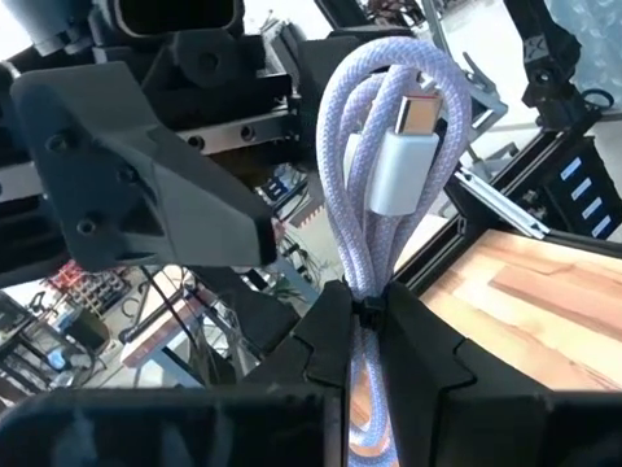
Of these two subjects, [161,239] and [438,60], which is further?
[161,239]

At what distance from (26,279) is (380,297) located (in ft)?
0.37

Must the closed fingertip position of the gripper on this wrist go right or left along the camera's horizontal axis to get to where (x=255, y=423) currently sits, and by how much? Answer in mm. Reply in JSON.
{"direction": "left", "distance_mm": 20}

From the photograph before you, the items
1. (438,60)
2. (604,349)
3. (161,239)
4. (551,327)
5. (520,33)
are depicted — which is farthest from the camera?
(520,33)

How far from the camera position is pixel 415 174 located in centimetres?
8.2

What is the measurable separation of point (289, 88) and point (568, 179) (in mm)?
695

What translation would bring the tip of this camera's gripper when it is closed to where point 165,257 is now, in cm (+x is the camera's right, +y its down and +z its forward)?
(-5.5, -1.4, 0.6)

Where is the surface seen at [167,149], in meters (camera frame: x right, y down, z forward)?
(-0.034, -0.020, 0.103)

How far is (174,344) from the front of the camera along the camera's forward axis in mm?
1818

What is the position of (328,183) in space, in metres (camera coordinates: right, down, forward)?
(0.004, -0.010, 0.088)

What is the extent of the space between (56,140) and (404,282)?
2.061 ft

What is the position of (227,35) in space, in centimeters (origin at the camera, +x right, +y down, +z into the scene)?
(-3.0, -7.2, 15.5)

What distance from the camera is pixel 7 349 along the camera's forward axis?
15.396 ft

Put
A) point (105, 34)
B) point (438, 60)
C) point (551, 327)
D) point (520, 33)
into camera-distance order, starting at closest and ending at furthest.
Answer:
point (438, 60) → point (105, 34) → point (551, 327) → point (520, 33)

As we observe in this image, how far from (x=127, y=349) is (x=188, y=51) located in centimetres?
178.7

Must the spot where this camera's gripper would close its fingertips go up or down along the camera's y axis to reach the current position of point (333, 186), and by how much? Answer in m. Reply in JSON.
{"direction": "up", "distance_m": 0.030}

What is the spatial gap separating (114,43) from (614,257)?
53.1 centimetres

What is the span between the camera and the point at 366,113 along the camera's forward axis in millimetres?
85

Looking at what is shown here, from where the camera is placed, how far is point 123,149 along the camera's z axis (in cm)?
10.5

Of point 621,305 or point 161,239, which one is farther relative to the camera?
point 621,305

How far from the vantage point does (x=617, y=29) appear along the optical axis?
2063 millimetres

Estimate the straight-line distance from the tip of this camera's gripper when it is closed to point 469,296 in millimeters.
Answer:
520

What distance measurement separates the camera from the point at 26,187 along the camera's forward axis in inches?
5.02

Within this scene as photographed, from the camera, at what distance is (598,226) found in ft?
2.32

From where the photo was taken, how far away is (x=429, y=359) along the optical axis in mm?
68

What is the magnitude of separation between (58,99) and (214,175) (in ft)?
0.16
